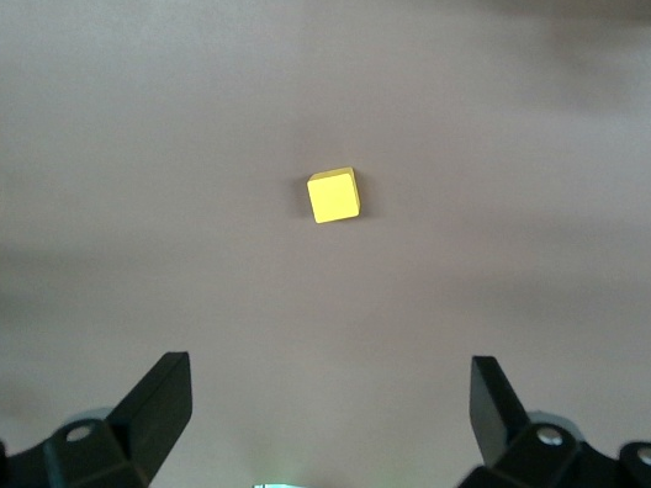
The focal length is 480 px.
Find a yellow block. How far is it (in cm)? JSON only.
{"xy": [334, 194], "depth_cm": 52.7}
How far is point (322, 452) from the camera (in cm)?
65.9
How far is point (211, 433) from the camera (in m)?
0.654
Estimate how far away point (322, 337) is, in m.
0.619
